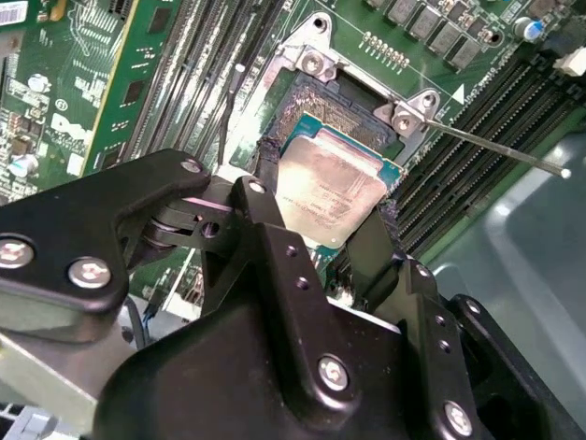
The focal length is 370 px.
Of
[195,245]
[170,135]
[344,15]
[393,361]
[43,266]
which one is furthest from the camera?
[170,135]

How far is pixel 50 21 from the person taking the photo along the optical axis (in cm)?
14.7

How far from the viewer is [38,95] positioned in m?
0.164

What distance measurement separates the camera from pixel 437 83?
15.4 cm

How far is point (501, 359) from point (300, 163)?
88 mm

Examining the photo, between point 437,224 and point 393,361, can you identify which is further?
point 437,224

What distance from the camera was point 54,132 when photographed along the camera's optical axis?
0.174 m

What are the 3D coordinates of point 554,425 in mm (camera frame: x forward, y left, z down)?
(80, -57, 45)

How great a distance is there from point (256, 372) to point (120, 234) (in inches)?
1.62

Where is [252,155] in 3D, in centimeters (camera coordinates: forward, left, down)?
(17.5, 1.9, -3.0)

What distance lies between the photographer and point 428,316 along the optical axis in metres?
0.092

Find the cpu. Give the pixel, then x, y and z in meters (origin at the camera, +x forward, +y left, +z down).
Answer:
(331, 184), at (0.143, -0.015, -0.014)

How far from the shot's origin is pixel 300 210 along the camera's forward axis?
149 millimetres

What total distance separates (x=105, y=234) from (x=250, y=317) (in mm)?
32

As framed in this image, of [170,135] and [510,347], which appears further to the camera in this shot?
[170,135]

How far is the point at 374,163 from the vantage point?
0.143 meters

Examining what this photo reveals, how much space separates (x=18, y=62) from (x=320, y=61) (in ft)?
0.422

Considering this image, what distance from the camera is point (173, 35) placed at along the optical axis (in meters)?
0.145
